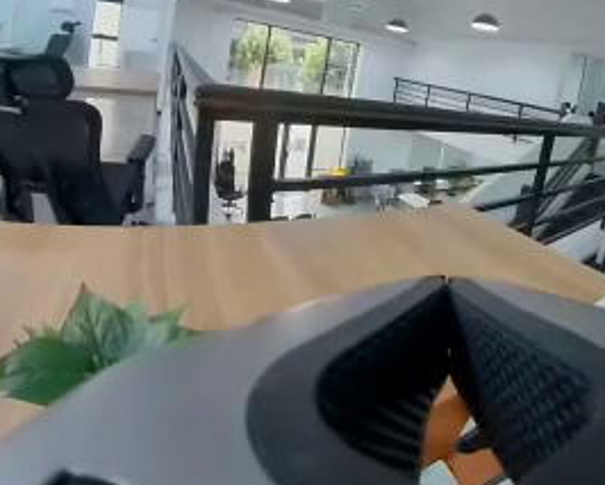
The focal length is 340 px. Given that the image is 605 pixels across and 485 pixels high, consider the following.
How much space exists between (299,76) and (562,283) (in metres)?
6.74

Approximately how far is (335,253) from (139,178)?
123.3 cm

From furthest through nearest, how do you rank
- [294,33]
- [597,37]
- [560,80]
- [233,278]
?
[294,33]
[560,80]
[597,37]
[233,278]

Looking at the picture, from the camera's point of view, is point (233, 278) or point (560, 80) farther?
point (560, 80)

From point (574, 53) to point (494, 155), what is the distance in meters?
2.35

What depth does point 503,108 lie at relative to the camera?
16.451ft

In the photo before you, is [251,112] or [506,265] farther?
[251,112]

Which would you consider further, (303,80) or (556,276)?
(303,80)

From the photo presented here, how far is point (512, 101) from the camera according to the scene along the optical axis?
4.86m

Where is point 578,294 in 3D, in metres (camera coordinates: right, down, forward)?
(0.526, 0.150, 0.571)

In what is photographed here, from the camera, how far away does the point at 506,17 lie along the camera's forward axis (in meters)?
4.49

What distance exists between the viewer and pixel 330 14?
5.71 meters

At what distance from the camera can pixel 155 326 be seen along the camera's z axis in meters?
0.32

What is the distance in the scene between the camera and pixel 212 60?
6320mm

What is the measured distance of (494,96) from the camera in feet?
16.71

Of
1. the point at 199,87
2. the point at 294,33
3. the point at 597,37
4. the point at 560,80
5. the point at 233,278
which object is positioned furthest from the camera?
the point at 294,33

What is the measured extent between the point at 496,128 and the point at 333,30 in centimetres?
612.2

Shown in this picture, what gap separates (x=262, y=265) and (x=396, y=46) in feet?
22.38

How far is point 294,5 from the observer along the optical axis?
5839 millimetres

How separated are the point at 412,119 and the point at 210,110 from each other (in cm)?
58.9

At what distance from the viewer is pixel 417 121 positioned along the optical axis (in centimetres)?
99.6

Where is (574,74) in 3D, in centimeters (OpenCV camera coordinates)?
(433.5, -254.7, 391.7)

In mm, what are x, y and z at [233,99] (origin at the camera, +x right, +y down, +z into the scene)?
(-177, -317, 795)
